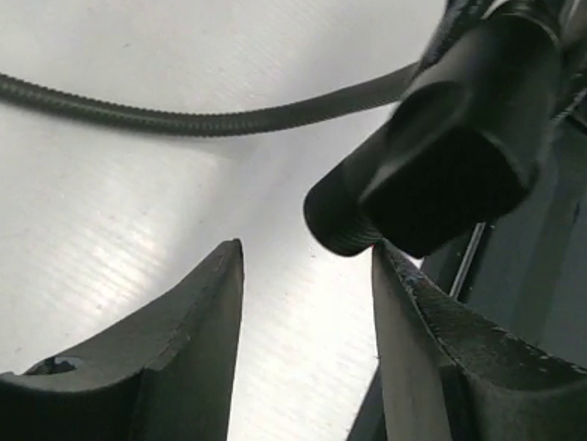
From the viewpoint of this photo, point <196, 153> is 33.7 cm away.
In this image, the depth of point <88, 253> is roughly 30.6 cm.
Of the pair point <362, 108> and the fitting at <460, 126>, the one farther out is point <362, 108>.
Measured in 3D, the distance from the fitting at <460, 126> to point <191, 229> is 26.2 cm.
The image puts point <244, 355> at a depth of 32.5 cm.
